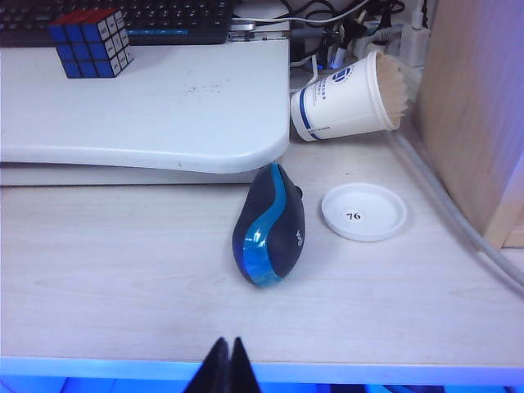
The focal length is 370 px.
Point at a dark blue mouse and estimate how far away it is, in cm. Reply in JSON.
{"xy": [270, 225], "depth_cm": 24.5}
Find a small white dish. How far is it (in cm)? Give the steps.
Position in the image: (363, 212)
Edge pixels: (322, 212), (408, 212)
Size in pixels = 408 - 322 = 86 px
Physical size ≈ 7.2 cm
Distance = focal length * physical size / size in pixels = 370 * 7.2 / 86 = 31.0 cm
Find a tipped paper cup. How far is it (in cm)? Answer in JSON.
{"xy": [349, 96], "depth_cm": 34.6}
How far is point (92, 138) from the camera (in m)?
0.326
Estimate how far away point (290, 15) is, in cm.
57.1
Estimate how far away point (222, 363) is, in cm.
9.0
